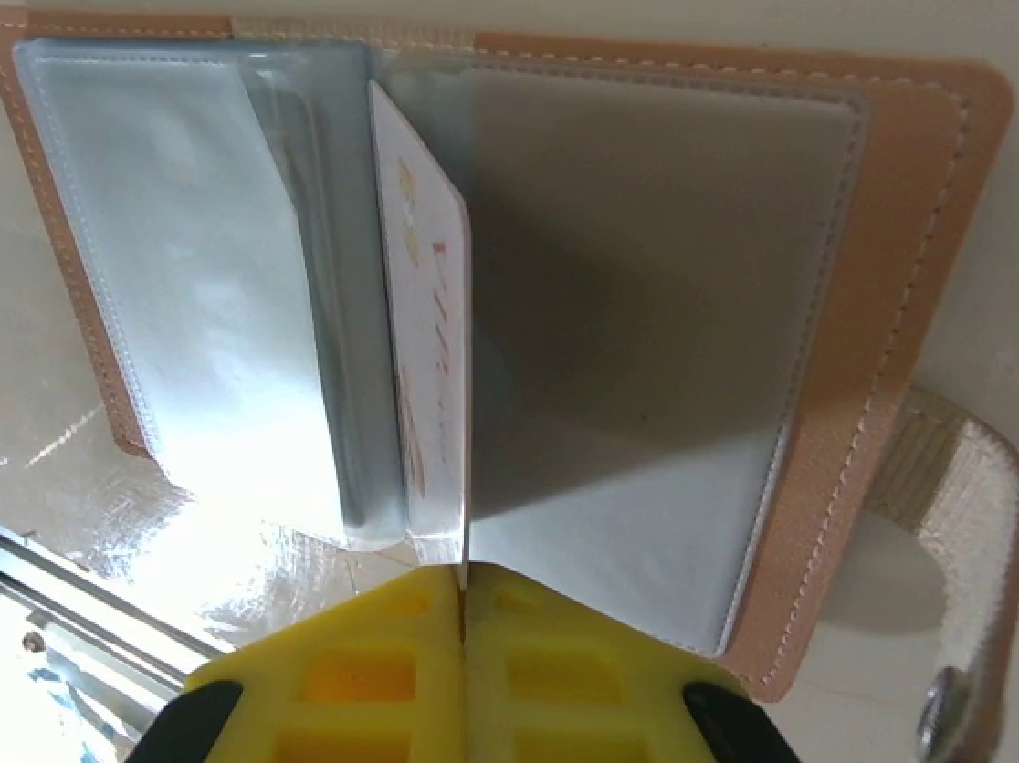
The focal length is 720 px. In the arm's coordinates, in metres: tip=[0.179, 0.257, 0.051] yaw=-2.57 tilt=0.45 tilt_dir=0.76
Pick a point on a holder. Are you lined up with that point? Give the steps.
Holder: at (913, 272)
Spot straight below the gripper: (553, 448)
Gap right in the image ~ 0.041 m
Gap up in the image ~ 0.040 m
Image right, in the arm's axes = (cos(yaw), sin(yaw)) = (cos(-2.57), sin(-2.57)) = (-0.841, -0.541)
Image up, in the arm's axes = (-sin(yaw), cos(yaw)) = (0.541, -0.841)
Move = gap right * image right + gap up * image up = 0.041 * (-0.841, -0.541) + 0.040 * (0.541, -0.841) = (-0.013, -0.056) m
Target = tip + move = (0.179, 0.257) + (-0.013, -0.056) = (0.166, 0.201) m
Length of the move = sqrt((-0.013)**2 + (-0.056)**2) = 0.057 m
Lined up (within 0.02 m)? 0.057 >= 0.02, so no
